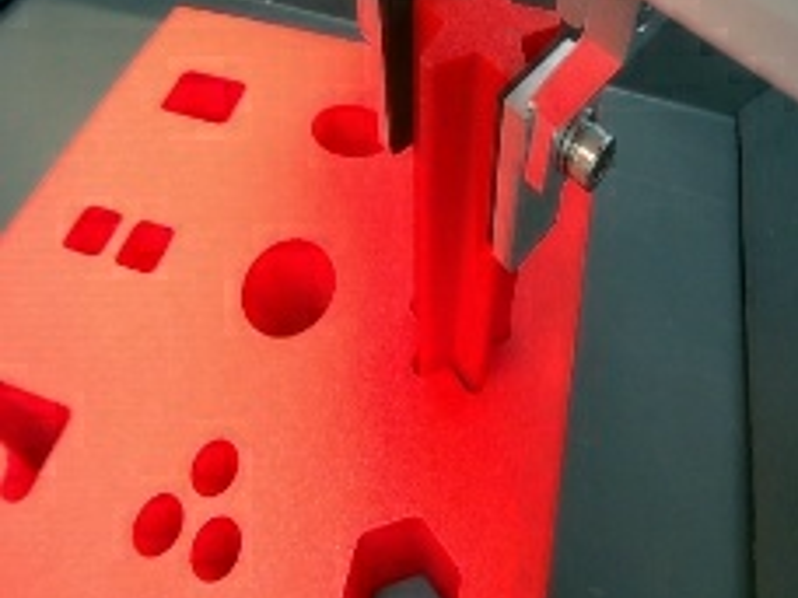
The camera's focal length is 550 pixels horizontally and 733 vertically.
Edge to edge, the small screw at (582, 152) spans 0.4 inches.
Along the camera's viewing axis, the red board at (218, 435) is 7.2 inches out.
